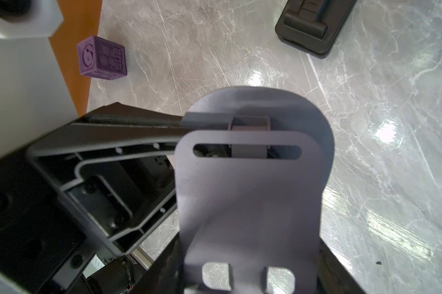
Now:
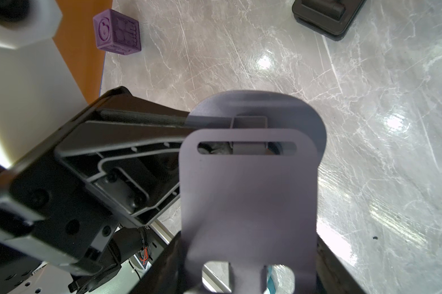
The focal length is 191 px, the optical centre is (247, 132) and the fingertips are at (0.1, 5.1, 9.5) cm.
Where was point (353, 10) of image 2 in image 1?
[335, 28]
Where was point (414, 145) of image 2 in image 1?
[409, 160]
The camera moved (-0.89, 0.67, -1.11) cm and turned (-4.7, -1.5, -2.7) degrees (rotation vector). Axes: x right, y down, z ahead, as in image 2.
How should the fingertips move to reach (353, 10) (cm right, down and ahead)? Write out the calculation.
Match in image 1: (335, 28)
Lens distortion: small
With the camera's turn undone = (335, 28) rotated by (4.7, 1.5, 2.7) degrees = (351, 10)
Disparity in x = 351 - 353 = -2 px, too small to triangulate
Depth ~ 20.7 cm
Right of the camera ~ 11.5 cm
Down from the camera ~ -12.4 cm
Offset = (right, down, depth) - fingertips = (11.5, -12.4, 20.7) - (0.1, 5.1, 9.5) = (11.4, -17.5, 11.2) cm
If I closed now, would that point be between the fingertips? no
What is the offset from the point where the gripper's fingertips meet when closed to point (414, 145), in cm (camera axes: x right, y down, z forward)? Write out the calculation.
Match in image 1: (409, 160)
Lens distortion: small
With the camera's turn undone = (409, 160) rotated by (4.7, 1.5, 2.7) degrees = (415, 152)
Disparity in y = 152 - 145 = 7 px, too small to triangulate
Depth ~ 21.6 cm
Right of the camera = (x - centre x) * depth / focal length = (414 - 247) * 21.6 / 191 = 18.9 cm
Down from the camera = (y - centre y) * depth / focal length = (145 - 132) * 21.6 / 191 = 1.5 cm
Offset = (right, down, depth) - fingertips = (18.9, 1.5, 21.6) - (0.1, 5.1, 9.5) = (18.8, -3.6, 12.1) cm
If I closed now, would that point be between the fingertips? no
